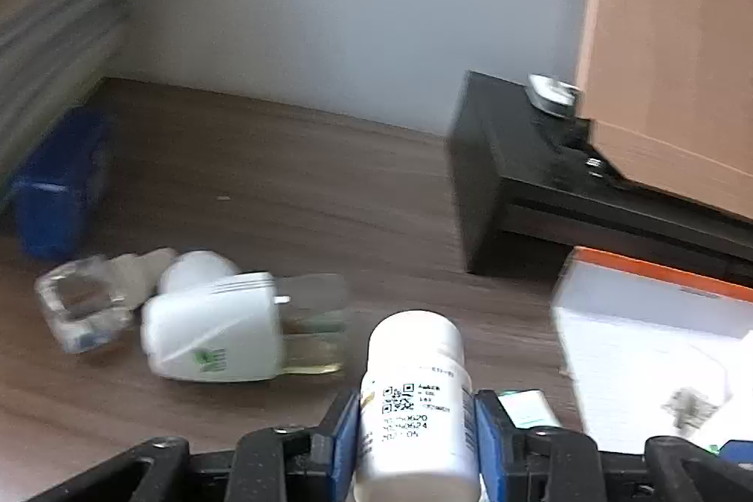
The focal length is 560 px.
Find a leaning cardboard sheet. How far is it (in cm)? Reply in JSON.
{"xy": [731, 53], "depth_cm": 37.4}
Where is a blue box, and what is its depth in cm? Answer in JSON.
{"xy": [56, 194], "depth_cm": 24.7}
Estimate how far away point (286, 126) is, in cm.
46.5
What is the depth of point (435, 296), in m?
0.347
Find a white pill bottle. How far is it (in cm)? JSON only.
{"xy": [417, 425], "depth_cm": 12.8}
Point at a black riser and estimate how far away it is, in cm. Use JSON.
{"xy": [569, 200], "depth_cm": 33.6}
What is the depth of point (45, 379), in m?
0.223
